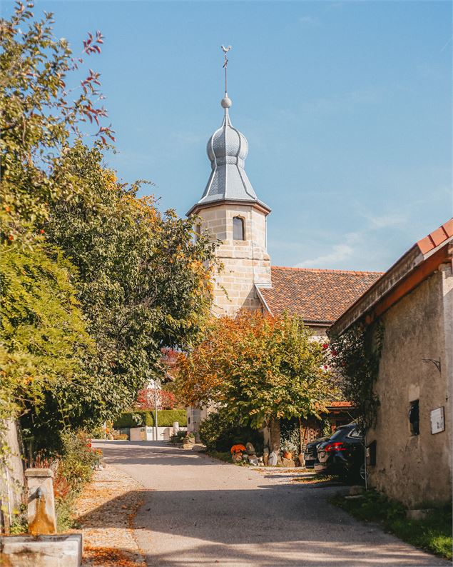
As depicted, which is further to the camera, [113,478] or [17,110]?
[113,478]

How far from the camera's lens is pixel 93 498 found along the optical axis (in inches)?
650

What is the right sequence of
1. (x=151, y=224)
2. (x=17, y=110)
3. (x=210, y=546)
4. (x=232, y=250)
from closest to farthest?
(x=17, y=110) < (x=210, y=546) < (x=151, y=224) < (x=232, y=250)

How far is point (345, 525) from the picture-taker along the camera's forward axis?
40.9ft

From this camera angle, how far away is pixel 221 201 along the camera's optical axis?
3941 centimetres

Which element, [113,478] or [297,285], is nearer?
[113,478]

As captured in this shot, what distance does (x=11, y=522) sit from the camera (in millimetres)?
11023

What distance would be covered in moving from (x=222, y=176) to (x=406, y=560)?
32.8 meters

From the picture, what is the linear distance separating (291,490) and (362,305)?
221 inches

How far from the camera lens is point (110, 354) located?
14.4 meters

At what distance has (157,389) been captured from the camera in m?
54.7

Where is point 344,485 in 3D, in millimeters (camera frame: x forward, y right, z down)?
(18453, 2917, 5011)

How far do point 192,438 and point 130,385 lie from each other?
906 inches

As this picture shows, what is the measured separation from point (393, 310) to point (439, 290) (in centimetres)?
233

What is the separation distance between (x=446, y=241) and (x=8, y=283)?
6.38 meters

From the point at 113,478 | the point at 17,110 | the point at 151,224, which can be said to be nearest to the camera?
the point at 17,110

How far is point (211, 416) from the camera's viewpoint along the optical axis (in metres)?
33.1

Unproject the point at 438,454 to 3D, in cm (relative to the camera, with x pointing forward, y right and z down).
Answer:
(1116, 318, 256)

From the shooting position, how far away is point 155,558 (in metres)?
10.1

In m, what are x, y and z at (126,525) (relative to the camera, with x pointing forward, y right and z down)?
(12.73, -1.71, 4.14)

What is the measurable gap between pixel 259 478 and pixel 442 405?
11733mm

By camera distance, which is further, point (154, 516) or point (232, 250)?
point (232, 250)

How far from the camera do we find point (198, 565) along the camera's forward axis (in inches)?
382
